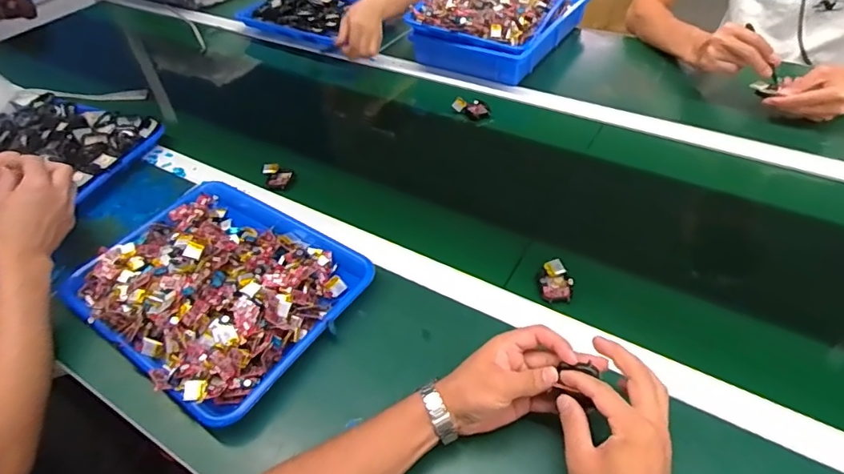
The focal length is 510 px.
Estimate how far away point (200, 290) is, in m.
0.60
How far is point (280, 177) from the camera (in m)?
0.79
